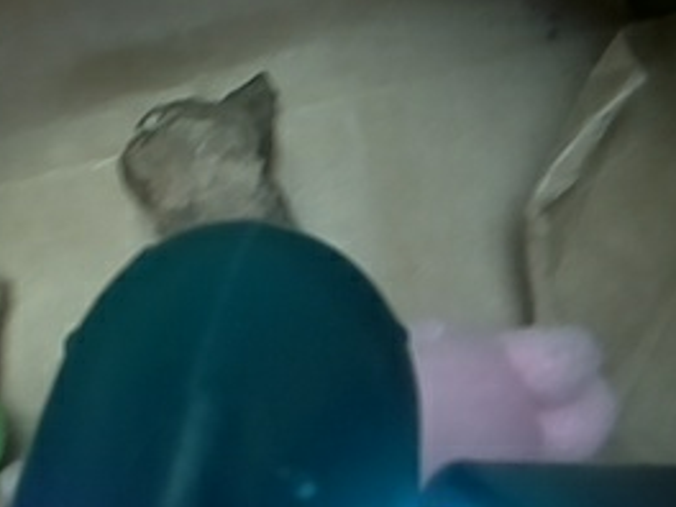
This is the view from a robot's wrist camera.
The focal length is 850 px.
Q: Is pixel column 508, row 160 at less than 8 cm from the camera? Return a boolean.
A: false
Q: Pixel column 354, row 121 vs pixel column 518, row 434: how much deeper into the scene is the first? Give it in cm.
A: 3.6
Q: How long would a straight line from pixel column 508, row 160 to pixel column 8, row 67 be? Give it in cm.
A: 10.2
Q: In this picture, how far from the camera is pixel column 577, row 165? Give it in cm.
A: 15.7
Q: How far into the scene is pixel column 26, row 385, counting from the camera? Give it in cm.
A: 15.9
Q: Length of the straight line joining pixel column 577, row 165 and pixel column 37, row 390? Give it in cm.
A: 10.7
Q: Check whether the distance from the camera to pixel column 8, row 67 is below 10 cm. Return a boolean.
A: false
